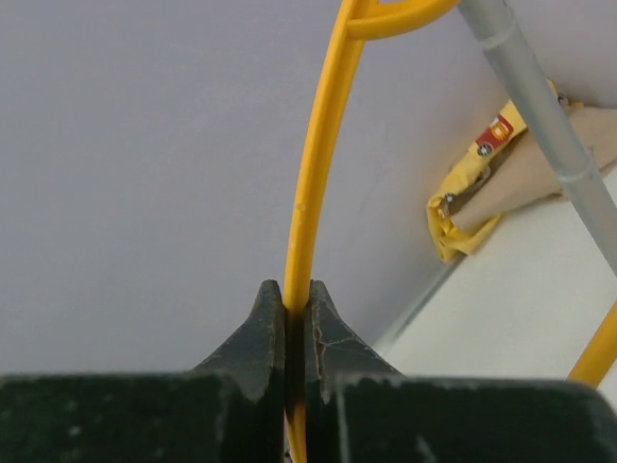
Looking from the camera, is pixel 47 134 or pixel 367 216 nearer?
pixel 47 134

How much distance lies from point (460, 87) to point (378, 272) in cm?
30.3

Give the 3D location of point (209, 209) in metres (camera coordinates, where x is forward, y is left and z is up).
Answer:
(0.583, 0.126, 0.028)

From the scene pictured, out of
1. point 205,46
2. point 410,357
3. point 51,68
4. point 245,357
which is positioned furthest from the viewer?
point 410,357

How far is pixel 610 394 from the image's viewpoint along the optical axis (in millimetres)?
429

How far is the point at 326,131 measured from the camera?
10.4 centimetres

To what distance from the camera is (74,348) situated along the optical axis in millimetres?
567

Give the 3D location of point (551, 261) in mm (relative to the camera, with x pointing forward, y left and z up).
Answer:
(576, -304, -38)

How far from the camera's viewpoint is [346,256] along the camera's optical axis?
0.693m

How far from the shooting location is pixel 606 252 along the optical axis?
35.8 centimetres

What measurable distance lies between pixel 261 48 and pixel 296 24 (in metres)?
0.053

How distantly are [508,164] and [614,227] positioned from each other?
1.076 feet

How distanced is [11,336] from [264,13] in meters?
0.484

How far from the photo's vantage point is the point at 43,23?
0.454 meters

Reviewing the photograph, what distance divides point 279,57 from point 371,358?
1.751ft

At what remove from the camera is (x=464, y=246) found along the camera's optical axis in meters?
0.655

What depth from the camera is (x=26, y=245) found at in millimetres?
509

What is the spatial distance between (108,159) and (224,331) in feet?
0.915

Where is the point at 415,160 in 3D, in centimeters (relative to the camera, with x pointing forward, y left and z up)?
(69.0, -16.0, 10.5)

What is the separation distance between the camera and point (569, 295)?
0.533m

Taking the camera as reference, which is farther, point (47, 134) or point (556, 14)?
point (556, 14)

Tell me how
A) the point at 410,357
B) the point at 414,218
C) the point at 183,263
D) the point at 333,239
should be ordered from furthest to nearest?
the point at 414,218 > the point at 333,239 > the point at 410,357 > the point at 183,263

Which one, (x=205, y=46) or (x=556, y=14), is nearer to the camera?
(x=205, y=46)
